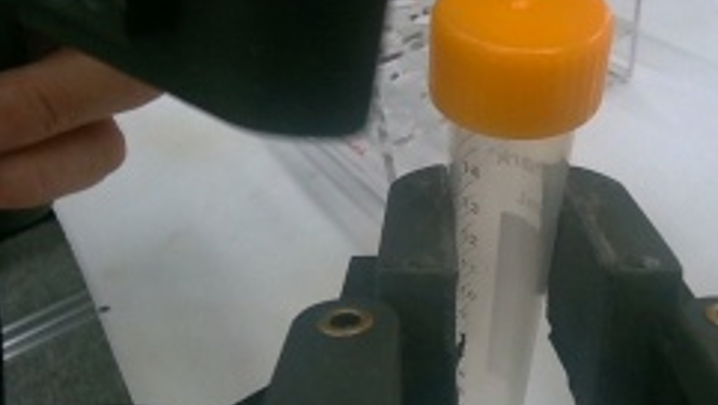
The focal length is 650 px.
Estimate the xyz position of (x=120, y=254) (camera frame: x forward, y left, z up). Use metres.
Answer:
(0.292, 0.100, -0.023)

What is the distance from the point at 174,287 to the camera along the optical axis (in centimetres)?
27.0

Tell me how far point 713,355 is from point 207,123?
330 mm

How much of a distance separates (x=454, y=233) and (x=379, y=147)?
0.190 metres

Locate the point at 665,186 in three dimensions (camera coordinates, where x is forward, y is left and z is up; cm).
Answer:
(26.0, -13.0, 0.7)

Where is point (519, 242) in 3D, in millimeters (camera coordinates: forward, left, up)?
(80, -20, -5)

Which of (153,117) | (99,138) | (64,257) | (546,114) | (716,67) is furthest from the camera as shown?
(64,257)

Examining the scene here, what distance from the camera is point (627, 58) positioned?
0.330 metres

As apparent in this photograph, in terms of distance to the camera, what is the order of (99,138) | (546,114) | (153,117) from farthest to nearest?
(153,117) > (99,138) > (546,114)

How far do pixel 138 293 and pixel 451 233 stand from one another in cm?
21.8

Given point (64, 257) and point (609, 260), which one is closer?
point (609, 260)

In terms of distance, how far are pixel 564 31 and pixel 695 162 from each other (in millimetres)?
247

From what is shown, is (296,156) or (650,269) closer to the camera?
(650,269)

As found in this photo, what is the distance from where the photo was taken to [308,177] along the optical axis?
1.020 ft

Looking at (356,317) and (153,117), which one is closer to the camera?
(356,317)

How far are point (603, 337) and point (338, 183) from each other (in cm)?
23.5

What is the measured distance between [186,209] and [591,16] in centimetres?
26.8

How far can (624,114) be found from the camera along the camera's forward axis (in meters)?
0.306

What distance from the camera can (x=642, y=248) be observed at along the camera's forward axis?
7.4cm

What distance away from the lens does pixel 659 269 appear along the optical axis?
0.071 m

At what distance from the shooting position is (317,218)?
11.27 inches

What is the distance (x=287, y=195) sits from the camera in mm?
303

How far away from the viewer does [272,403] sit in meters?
0.061
